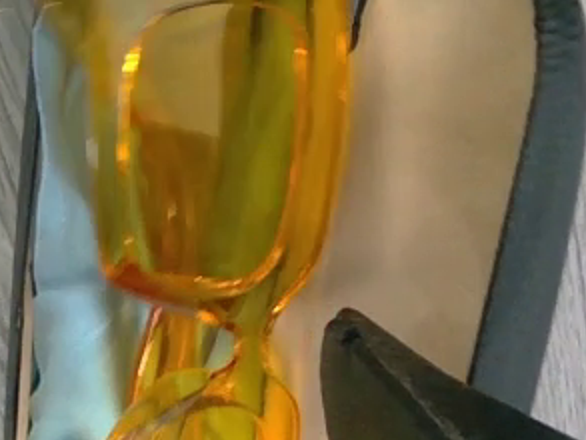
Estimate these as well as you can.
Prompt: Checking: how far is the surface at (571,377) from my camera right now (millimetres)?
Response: The surface at (571,377) sits about 232 mm away.

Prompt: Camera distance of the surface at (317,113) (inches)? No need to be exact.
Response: I'd say 5 in.

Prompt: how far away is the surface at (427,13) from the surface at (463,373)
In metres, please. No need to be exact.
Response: approx 0.05 m

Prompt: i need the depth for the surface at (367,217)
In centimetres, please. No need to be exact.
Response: Approximately 14 cm.

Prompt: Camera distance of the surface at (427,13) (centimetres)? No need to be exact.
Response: Close to 13 cm.

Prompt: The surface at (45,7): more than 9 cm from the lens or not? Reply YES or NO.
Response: YES

